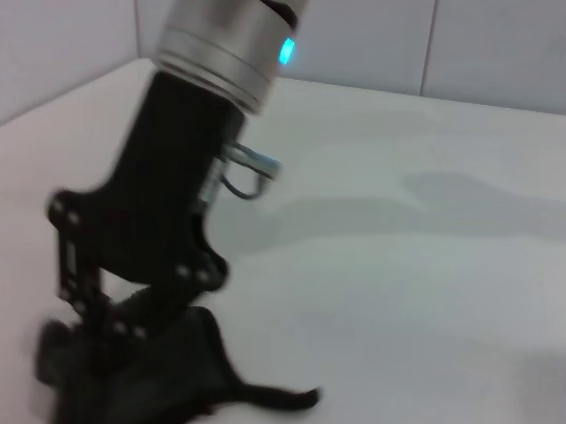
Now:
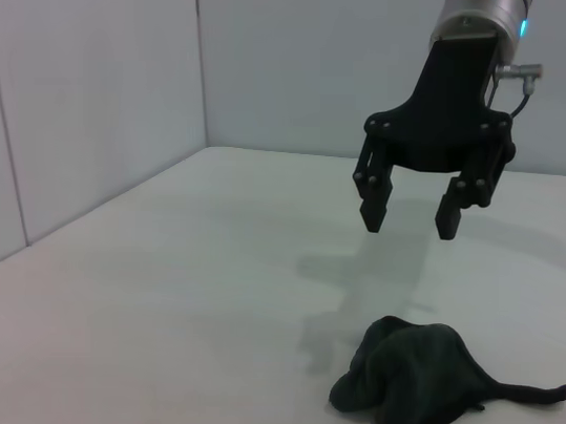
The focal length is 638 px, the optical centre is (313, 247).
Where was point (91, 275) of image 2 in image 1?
[7, 191]
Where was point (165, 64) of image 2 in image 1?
out of view
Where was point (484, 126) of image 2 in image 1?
moved
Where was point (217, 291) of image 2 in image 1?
hidden
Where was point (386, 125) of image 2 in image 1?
moved
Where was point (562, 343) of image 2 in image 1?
[491, 274]
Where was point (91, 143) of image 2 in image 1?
[8, 46]
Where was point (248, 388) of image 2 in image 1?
hidden
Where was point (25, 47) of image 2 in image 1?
out of view
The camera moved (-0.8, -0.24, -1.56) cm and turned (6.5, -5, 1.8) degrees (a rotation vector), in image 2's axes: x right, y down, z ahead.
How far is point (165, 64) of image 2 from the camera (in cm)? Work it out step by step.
Match in image 1: out of view, so can't triangulate
Estimated depth ≈ 79.0 cm
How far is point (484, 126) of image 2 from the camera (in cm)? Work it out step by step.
Match in image 1: it moved, so can't triangulate
Estimated depth ≈ 38.3 cm
